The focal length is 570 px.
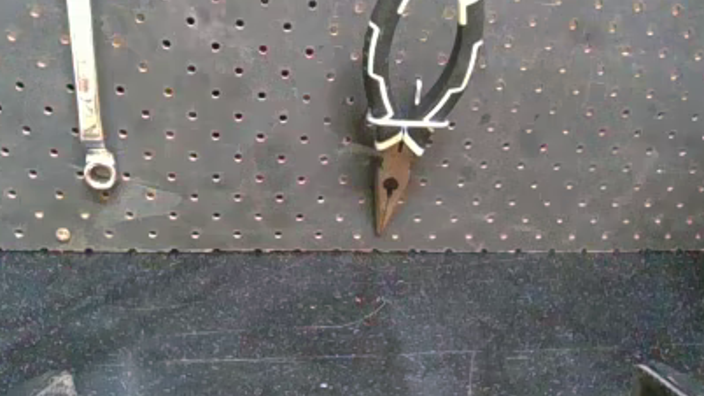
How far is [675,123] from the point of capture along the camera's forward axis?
1.243 feet

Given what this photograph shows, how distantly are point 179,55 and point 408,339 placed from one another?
20.2cm

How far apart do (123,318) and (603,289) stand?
0.984 feet

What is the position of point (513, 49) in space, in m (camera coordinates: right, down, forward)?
(0.096, -0.088, 0.337)

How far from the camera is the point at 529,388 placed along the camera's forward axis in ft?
0.982

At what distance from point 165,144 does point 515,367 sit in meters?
0.234

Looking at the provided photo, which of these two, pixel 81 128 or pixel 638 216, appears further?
pixel 638 216

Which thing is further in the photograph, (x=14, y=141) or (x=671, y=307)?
(x=671, y=307)

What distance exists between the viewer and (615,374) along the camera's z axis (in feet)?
1.034

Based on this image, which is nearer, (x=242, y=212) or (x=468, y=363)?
(x=468, y=363)

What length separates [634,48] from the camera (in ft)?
1.148

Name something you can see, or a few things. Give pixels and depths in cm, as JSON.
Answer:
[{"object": "pliers", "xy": [384, 49], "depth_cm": 29.2}]

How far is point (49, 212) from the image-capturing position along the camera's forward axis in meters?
0.336

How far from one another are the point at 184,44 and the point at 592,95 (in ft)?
0.818

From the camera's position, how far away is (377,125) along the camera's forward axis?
310 millimetres

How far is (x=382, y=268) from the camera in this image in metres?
0.370

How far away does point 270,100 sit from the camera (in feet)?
1.077

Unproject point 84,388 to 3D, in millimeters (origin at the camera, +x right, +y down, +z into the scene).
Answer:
(-127, 90, 267)
